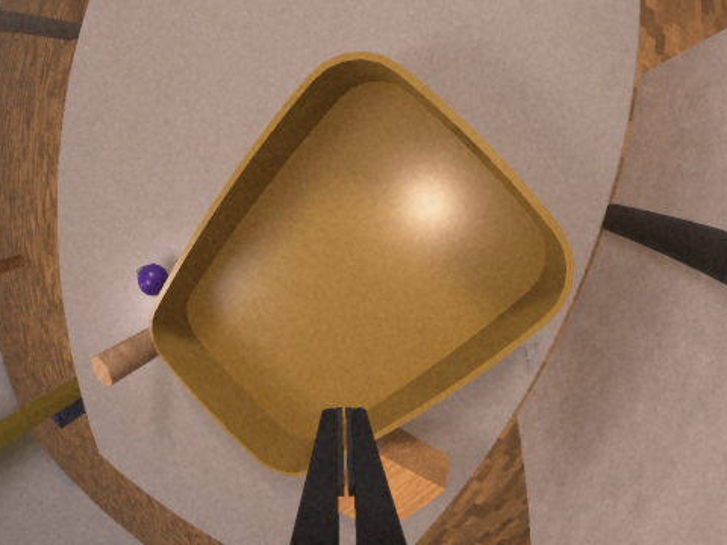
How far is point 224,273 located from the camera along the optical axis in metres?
0.26

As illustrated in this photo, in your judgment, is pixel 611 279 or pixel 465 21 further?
pixel 611 279

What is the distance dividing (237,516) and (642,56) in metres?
1.40

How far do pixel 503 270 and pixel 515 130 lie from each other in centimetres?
8.7

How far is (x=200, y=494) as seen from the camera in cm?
38.8

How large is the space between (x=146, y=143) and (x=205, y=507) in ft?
1.63

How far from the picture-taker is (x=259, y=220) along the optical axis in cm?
24.2

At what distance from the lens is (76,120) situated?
10.94 inches

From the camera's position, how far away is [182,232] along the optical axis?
26.9 centimetres

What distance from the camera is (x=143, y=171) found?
0.871 feet

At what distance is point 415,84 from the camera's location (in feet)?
0.49

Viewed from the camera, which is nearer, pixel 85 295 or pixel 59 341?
pixel 85 295

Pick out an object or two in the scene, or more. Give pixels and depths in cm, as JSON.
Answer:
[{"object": "cylinder", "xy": [124, 358], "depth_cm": 24.3}, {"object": "block", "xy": [406, 473], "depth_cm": 22.5}, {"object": "ball", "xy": [152, 279], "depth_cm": 26.1}, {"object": "tray", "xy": [356, 265], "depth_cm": 23.1}]

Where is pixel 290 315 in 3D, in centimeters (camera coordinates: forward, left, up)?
(25.6, 5.5, -3.3)

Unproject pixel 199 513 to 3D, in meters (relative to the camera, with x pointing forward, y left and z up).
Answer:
(0.413, 0.255, -0.386)

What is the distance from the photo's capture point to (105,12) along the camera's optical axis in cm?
23.3

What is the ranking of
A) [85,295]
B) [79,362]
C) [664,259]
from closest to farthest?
[85,295] → [79,362] → [664,259]

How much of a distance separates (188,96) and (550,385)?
1.03m
